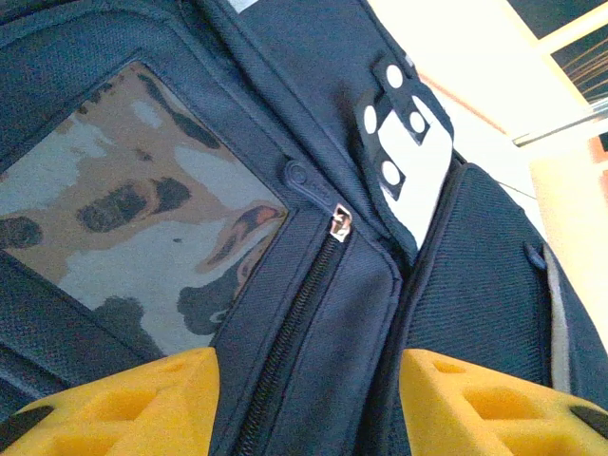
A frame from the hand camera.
Seen from the camera, of pixel column 600, row 156 and pixel column 226, row 408 the further one is pixel column 600, row 156.
The range offset of pixel column 579, row 91 beyond pixel column 67, row 85 is 18.9 inches.
The Euclidean distance from pixel column 583, row 123 to pixel column 67, row 85 measures 31.7 inches.
